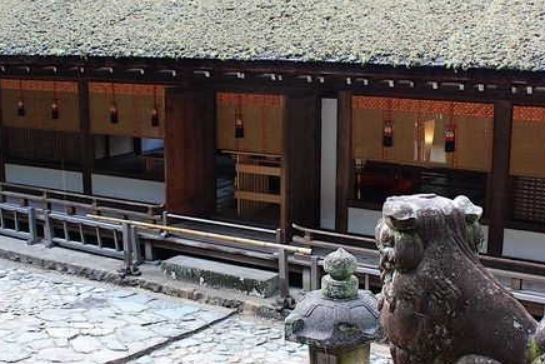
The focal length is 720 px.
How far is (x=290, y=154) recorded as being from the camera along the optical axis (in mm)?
11889

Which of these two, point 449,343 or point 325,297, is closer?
point 449,343

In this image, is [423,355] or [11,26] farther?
[11,26]

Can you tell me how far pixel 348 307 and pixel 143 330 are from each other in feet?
17.6

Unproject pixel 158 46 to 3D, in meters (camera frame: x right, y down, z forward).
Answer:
(-1.89, -2.23, 12.06)

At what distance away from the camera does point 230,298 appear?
1111cm

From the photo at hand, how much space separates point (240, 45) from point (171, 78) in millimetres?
2511

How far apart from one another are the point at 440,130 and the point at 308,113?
229cm

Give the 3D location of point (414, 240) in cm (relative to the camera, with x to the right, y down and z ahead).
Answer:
(80, 33, 399)

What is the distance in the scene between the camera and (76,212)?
14351 mm

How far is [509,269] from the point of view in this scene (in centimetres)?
1052

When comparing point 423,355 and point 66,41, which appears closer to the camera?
point 423,355

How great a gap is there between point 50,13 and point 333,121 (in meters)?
6.40

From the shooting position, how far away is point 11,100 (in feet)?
53.5

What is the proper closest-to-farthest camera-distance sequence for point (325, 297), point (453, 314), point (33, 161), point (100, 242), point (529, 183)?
1. point (453, 314)
2. point (325, 297)
3. point (529, 183)
4. point (100, 242)
5. point (33, 161)

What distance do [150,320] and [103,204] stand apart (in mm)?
5148

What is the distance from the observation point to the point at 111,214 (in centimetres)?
1421

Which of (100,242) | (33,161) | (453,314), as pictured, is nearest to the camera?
(453,314)

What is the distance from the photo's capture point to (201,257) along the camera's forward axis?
41.3 ft

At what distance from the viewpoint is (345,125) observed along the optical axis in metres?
12.1

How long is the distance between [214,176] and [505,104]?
574cm

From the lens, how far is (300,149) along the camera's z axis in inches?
479

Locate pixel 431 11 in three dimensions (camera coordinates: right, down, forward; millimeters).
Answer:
(2415, -2572, 10849)
